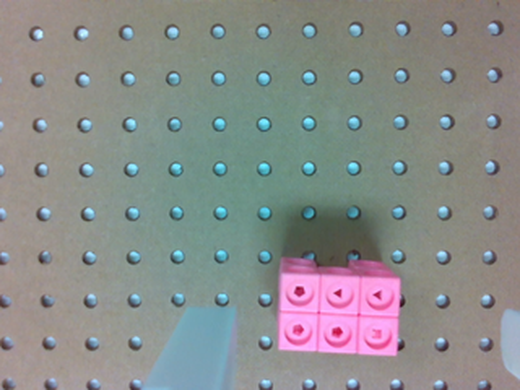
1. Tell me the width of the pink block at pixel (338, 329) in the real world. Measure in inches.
0.7in.
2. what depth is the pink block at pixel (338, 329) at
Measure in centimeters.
25.3cm.
